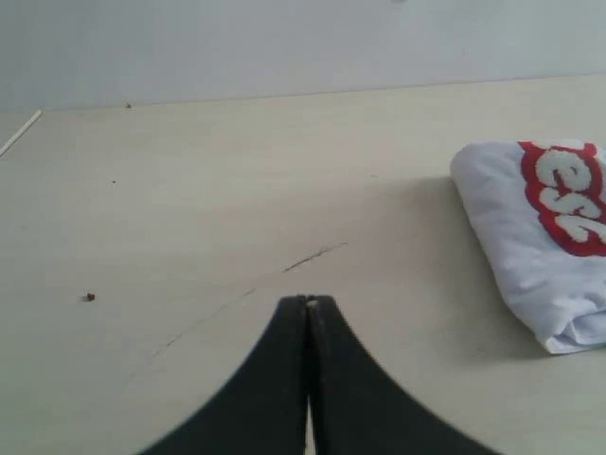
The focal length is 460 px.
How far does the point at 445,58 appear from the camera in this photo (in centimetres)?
64.4

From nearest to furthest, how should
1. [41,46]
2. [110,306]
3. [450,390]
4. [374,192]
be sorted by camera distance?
[450,390], [110,306], [374,192], [41,46]

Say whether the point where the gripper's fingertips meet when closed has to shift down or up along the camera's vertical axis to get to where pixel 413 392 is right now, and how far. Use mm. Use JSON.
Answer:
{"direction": "down", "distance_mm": 83}

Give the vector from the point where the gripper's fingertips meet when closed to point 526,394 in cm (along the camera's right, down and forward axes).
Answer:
(13.4, 8.1, 16.4)

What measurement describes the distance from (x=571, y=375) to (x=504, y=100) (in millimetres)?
417

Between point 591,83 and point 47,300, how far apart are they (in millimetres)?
696

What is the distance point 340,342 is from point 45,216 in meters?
0.453

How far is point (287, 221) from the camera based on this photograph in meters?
0.435

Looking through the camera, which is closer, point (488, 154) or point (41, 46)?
point (488, 154)

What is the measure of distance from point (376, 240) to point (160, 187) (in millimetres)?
237

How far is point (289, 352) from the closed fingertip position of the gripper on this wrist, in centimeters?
3.3

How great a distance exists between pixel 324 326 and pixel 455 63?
0.630m

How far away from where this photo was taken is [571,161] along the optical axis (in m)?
0.396

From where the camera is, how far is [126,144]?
0.578m

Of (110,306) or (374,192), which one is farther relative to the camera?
(374,192)

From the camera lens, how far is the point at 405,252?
39.0cm

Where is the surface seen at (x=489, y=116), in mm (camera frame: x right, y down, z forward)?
(233, -112, 583)

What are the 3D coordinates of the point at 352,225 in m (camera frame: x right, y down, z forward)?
(0.047, 0.017, 0.425)

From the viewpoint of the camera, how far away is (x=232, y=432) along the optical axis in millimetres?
63

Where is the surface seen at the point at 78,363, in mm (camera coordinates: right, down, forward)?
(-153, 108, 323)

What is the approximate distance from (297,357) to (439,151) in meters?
0.471

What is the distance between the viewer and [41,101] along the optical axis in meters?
0.657

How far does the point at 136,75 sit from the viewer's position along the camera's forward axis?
2.090 feet

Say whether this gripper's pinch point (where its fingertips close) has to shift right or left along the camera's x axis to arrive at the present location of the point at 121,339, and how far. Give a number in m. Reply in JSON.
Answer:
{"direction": "left", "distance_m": 0.130}

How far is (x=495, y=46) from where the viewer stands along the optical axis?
0.636 meters

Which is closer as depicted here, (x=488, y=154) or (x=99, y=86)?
(x=488, y=154)

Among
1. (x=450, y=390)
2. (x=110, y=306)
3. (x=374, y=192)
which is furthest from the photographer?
(x=374, y=192)
